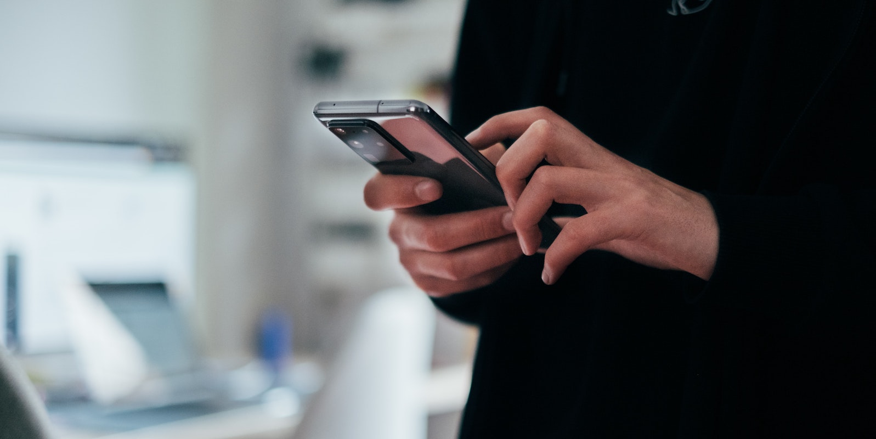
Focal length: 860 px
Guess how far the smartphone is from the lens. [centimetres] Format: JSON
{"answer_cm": 46.2}
